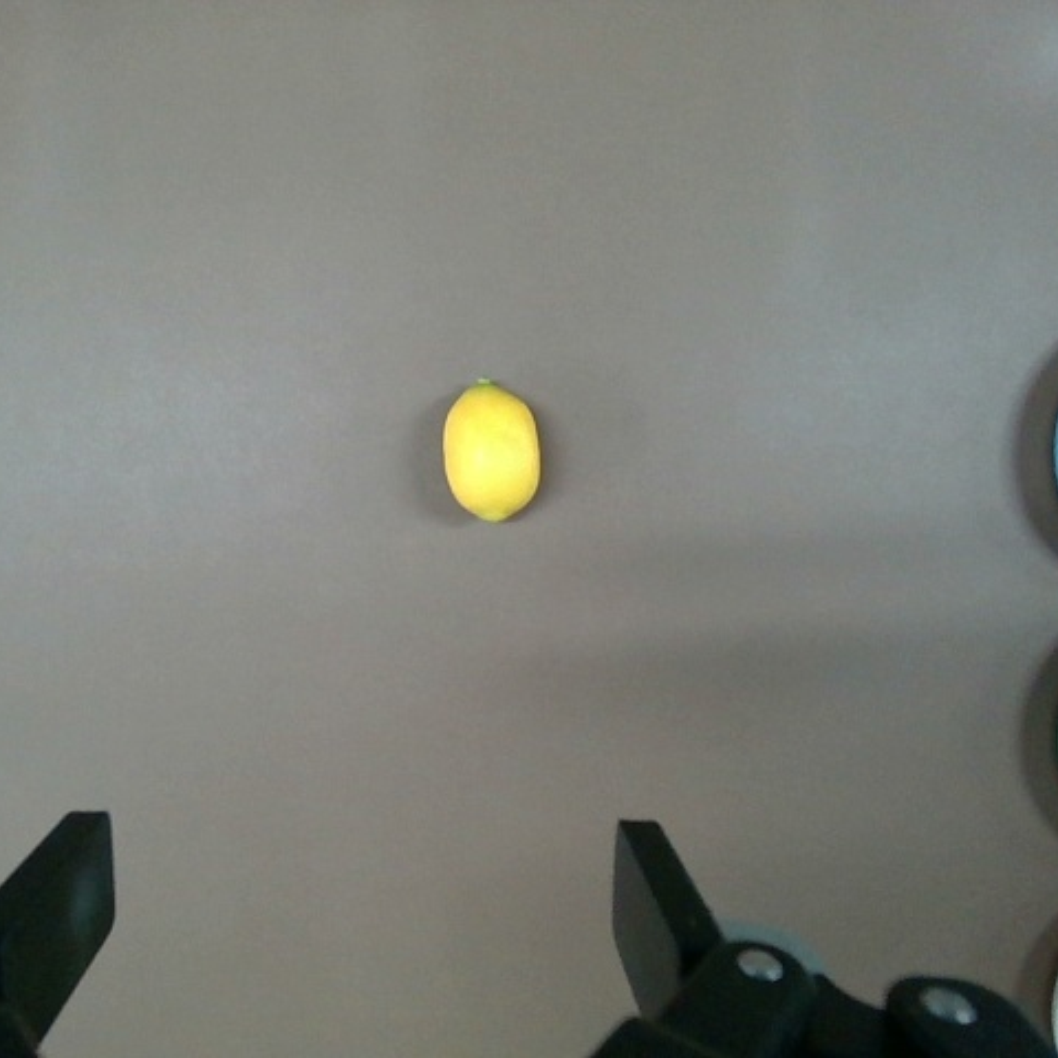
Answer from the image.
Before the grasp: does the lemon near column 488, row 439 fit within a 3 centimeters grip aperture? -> No
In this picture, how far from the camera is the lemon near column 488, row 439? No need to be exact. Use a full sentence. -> The lemon near column 488, row 439 lies at roughly 52 centimeters from the camera.
